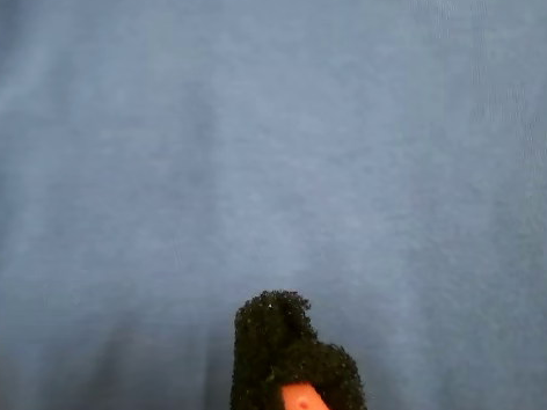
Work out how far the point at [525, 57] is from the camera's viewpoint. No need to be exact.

125mm, roughly.

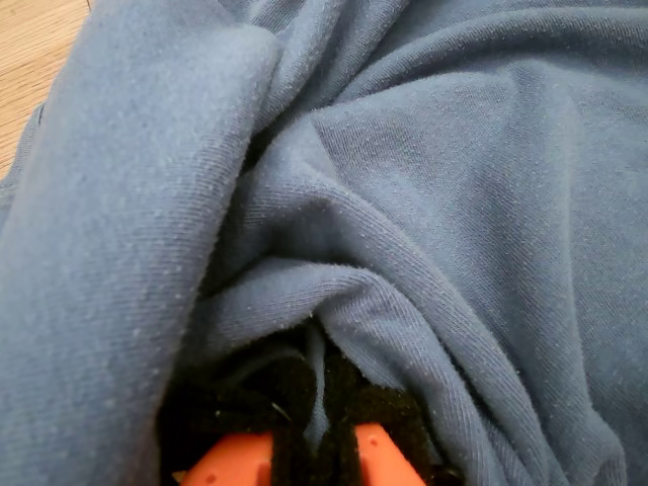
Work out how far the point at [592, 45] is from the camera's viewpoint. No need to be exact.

110mm, roughly.

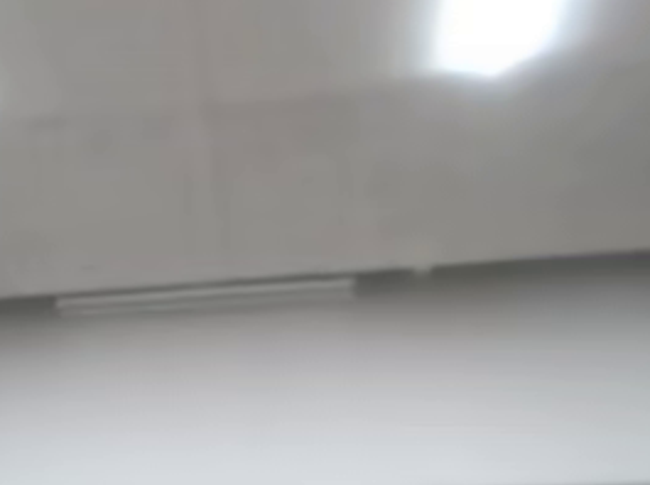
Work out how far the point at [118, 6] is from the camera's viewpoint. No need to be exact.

1783mm, roughly.

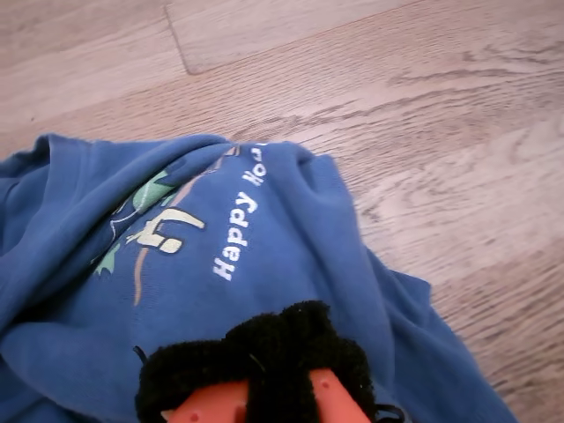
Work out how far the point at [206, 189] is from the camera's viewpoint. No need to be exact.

147mm, roughly.

